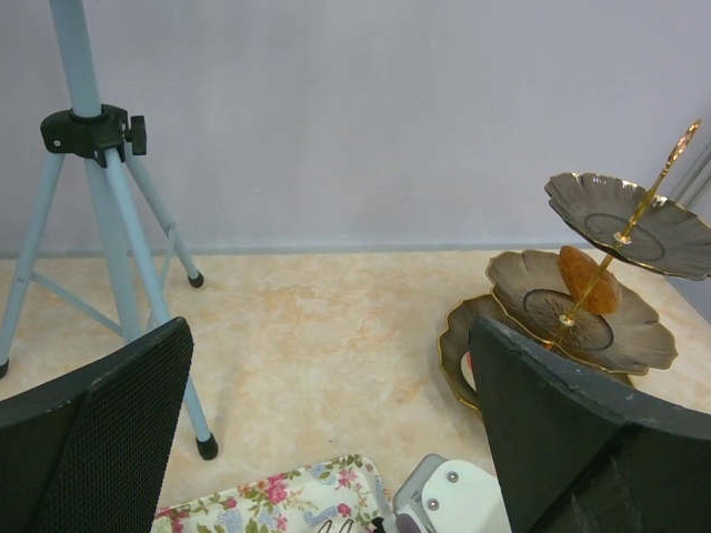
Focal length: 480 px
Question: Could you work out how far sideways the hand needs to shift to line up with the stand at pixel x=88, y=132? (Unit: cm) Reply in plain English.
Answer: The side offset from the fingertips to the stand at pixel x=88, y=132 works out to 17.1 centimeters to the left.

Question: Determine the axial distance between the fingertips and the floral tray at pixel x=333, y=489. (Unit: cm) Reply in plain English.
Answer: In the gripper's forward direction, the gap from the tips to the floral tray at pixel x=333, y=489 measures 5.8 centimeters.

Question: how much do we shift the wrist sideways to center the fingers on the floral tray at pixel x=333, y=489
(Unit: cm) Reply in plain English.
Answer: The lateral move that lines the hand up with the floral tray at pixel x=333, y=489 is 0.4 centimeters to the right.

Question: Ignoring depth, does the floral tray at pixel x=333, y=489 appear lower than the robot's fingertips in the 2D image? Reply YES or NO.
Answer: YES.

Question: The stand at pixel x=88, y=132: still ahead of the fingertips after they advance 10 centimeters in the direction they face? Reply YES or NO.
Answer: YES

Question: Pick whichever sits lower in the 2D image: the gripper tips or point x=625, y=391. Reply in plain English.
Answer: In the 2D image, point x=625, y=391 appears lower than the gripper tips.

